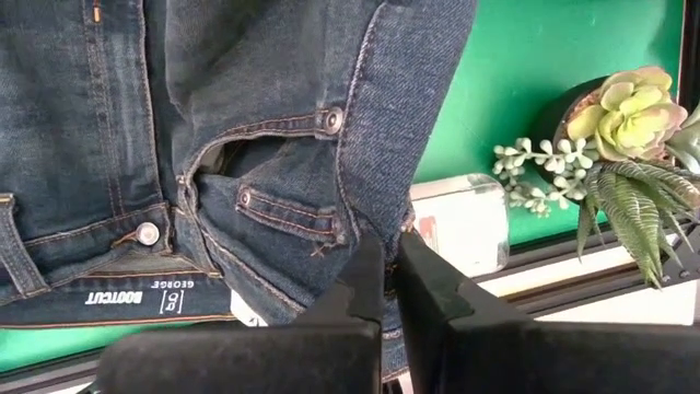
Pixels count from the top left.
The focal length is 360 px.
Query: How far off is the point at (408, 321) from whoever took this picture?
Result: around 0.084 meters
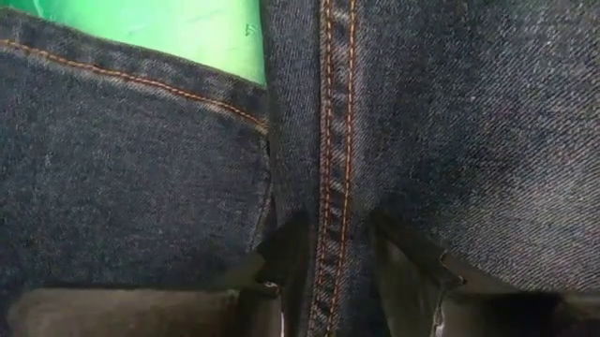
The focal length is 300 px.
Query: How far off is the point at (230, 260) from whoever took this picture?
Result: around 0.117 meters
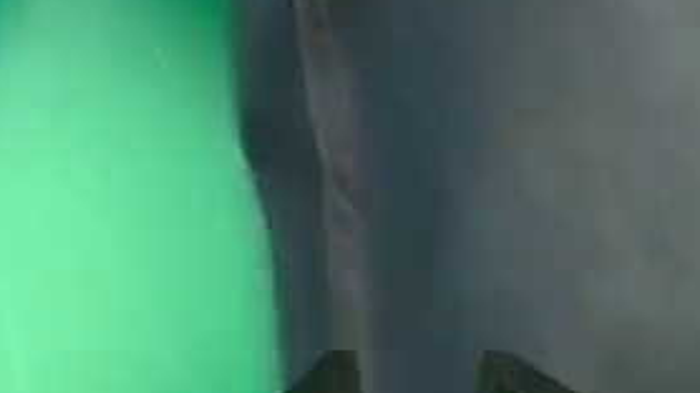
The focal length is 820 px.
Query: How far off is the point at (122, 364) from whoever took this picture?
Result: around 0.244 meters
